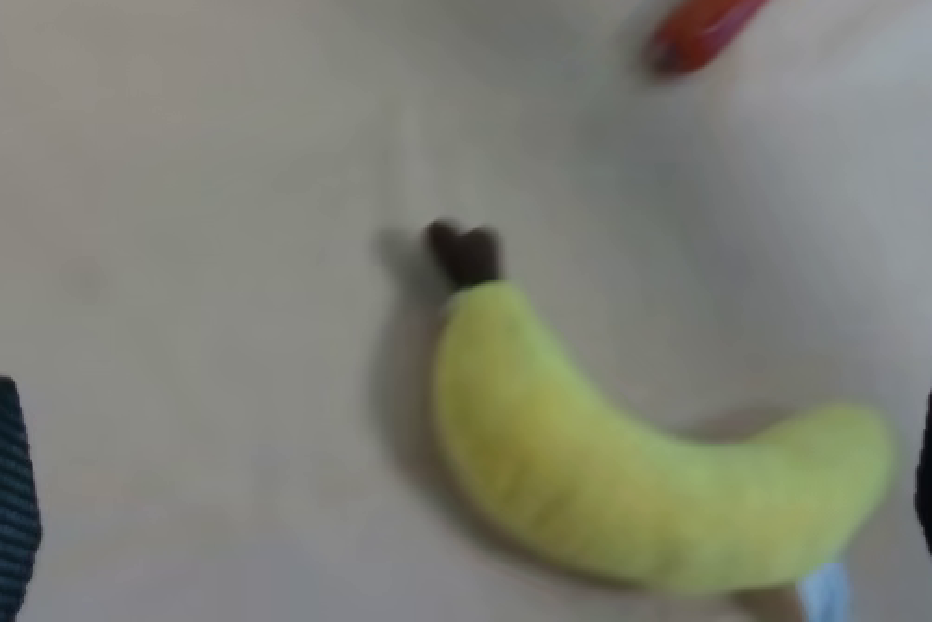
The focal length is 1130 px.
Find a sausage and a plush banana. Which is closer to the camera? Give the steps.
Sausage: at (708, 19), depth ~ 47.9 cm
Plush banana: at (617, 500), depth ~ 34.0 cm
Comparison: 34.0 < 47.9
Answer: plush banana
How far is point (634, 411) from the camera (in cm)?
40.8
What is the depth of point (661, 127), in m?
0.474
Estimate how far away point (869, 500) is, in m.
0.387
